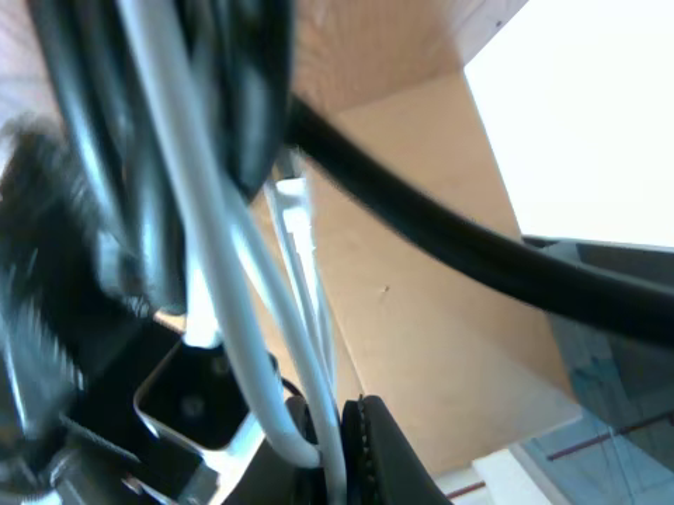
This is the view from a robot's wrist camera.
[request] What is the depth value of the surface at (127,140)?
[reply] 7.7 cm
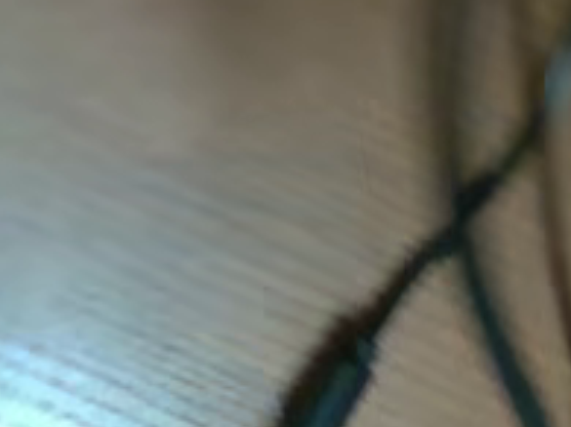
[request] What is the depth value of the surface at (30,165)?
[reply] 20.0 cm
